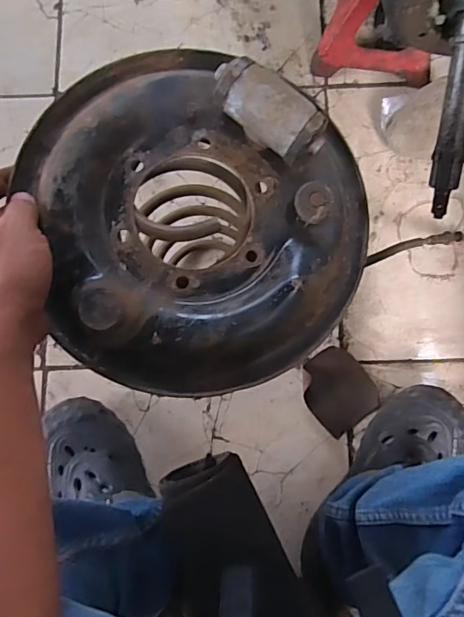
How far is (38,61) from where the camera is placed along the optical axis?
0.70 meters

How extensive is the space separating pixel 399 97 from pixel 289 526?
24.31 inches

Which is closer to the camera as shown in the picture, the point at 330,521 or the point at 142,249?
the point at 142,249

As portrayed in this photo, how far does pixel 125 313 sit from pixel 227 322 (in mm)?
72

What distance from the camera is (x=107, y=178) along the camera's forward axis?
0.36 meters

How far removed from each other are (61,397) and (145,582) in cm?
25.5

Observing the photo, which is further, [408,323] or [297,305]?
[408,323]

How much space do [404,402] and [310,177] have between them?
1.165ft

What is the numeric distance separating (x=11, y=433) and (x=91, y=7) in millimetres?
699

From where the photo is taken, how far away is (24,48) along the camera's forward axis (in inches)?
27.62

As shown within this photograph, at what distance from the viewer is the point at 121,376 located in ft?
1.17

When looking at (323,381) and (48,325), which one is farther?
(323,381)

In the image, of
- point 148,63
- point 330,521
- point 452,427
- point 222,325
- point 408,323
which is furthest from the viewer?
point 408,323

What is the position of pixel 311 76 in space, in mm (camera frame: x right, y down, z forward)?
(119, -350, 696)

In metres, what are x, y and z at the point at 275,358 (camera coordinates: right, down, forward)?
(0.033, 0.038, 0.374)

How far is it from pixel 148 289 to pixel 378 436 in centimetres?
38.5

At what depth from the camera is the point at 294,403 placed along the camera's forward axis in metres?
0.65

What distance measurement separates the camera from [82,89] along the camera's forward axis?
1.231 feet

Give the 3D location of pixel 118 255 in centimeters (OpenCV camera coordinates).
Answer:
(-8.5, -4.0, 35.6)

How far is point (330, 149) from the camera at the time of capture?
1.274ft

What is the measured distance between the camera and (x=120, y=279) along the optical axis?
0.35 metres

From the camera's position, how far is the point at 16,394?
293 mm

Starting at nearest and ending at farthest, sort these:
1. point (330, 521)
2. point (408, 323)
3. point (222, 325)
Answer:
point (222, 325) < point (330, 521) < point (408, 323)
